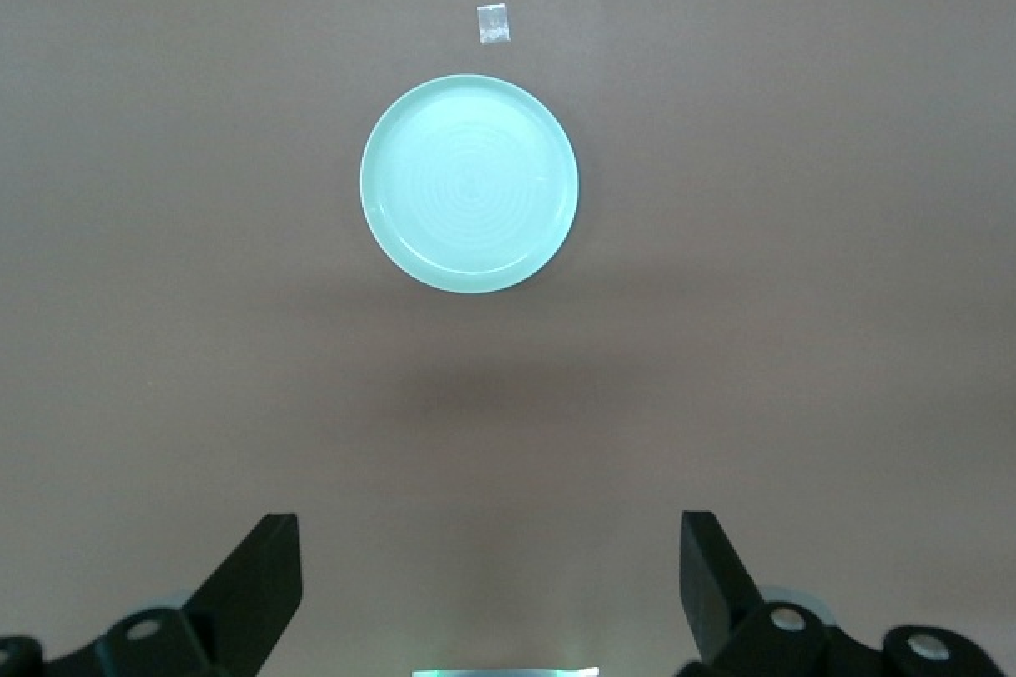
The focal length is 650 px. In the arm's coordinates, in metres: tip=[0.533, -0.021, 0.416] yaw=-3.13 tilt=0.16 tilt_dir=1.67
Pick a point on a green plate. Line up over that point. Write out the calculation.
Green plate: at (469, 185)
Where the gripper would land: (513, 237)
Error right in the picture ≈ -0.036 m
Error up in the picture ≈ 0.045 m
Picture right, in the arm's axes = (cos(yaw), sin(yaw)) = (cos(-3.13), sin(-3.13)) = (-1.000, -0.012)
Picture up, in the arm's axes = (-sin(yaw), cos(yaw)) = (0.012, -1.000)
Move = error right × picture right + error up × picture up = -0.036 × (-1.000, -0.012) + 0.045 × (0.012, -1.000) = (0.037, -0.045) m
Target = tip + move = (0.533, -0.021) + (0.037, -0.045) = (0.570, -0.066) m
Length of the move = √(0.037² + (-0.045)²) = 0.058 m
Lined up before the move (within 0.02 m)? 0.058 ≥ 0.02, so no
